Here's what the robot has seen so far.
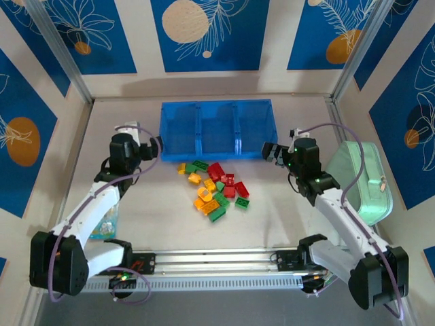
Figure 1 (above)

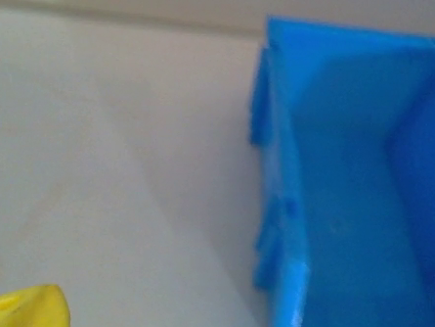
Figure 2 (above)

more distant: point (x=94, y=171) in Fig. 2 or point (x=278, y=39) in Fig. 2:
Point (x=94, y=171) in Fig. 2
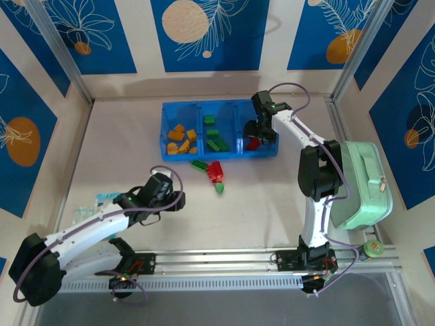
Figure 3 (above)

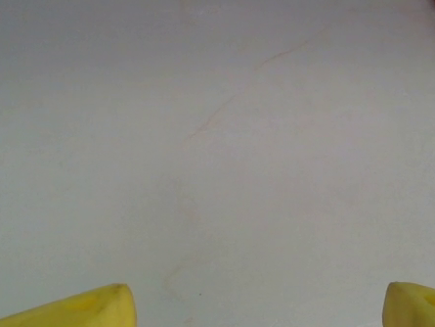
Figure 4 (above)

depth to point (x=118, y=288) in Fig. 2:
279 mm
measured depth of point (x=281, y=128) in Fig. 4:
166 mm
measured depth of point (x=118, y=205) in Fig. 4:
154 mm
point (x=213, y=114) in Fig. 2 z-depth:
386 mm
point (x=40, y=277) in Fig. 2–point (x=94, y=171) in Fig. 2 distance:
93 mm
